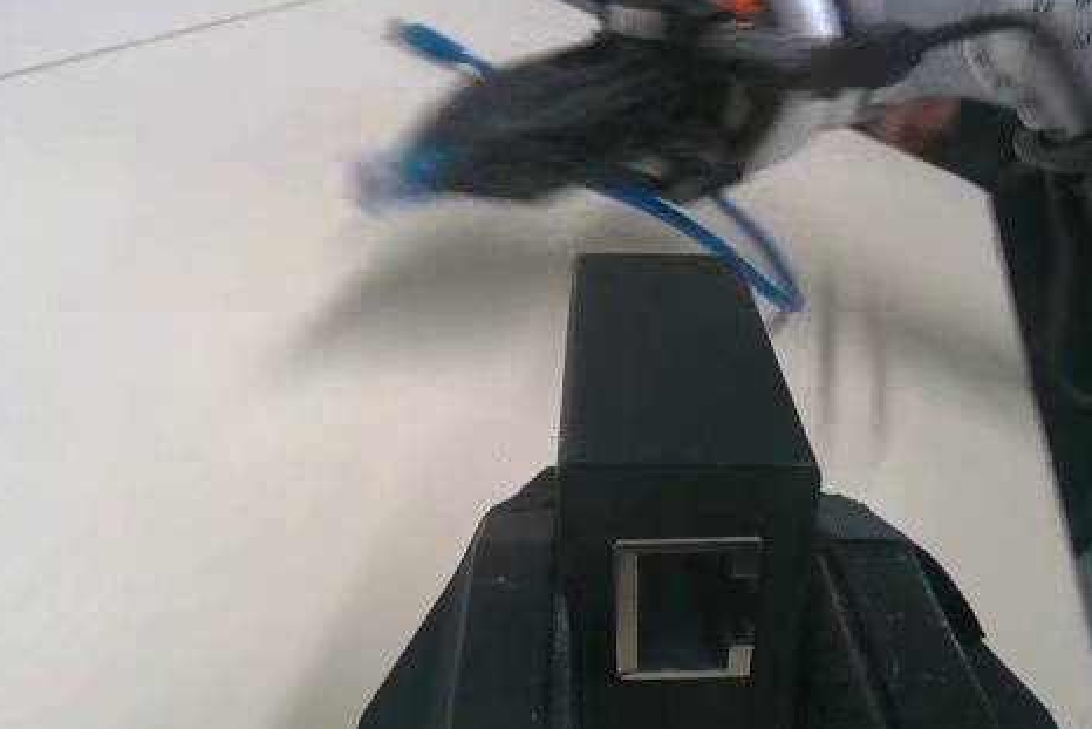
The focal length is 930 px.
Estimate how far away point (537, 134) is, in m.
0.252
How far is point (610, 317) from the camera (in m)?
0.100
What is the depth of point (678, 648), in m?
0.076
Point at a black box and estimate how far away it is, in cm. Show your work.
Pixel: (680, 568)
Edge pixels: (567, 593), (806, 599)
Size in pixels = √((806 - 567)² + (599 - 593)²) = 239 px
Physical size ≈ 1.9 cm
Depth = focal length · physical size / size in pixels = 930 · 1.9 / 239 = 7.4 cm
